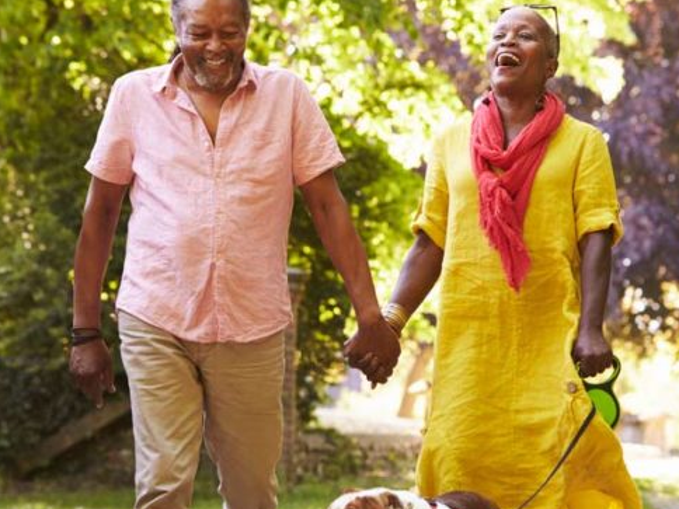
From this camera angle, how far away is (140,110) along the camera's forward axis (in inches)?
232

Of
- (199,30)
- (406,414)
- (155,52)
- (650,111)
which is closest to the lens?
(199,30)

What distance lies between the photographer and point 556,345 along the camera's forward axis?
19.3ft

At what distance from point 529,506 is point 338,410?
57.8 ft

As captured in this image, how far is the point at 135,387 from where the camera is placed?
19.2 ft

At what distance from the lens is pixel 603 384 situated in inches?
234

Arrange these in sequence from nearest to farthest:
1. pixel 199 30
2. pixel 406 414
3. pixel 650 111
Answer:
pixel 199 30
pixel 650 111
pixel 406 414

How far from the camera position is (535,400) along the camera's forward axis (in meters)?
5.86

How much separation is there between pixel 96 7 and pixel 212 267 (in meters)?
10.5

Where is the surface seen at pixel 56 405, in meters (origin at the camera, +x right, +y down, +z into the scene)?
(-3.13, 1.68, 18.55)

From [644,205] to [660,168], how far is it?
2.38 ft

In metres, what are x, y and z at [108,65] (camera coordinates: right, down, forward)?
(-2.41, -1.97, 17.63)

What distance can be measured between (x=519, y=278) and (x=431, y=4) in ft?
40.7

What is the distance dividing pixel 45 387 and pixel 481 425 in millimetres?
13050

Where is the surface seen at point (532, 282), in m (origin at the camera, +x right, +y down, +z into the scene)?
(0.68, 0.10, 5.85)

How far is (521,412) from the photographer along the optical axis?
5871 millimetres

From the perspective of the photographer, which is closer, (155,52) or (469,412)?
(469,412)

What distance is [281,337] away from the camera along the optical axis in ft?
19.8

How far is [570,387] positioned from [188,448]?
135cm

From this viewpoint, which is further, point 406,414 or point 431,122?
point 406,414

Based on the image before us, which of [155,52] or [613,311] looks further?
[613,311]

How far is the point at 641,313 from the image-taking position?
27.8 m

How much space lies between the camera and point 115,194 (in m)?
6.02
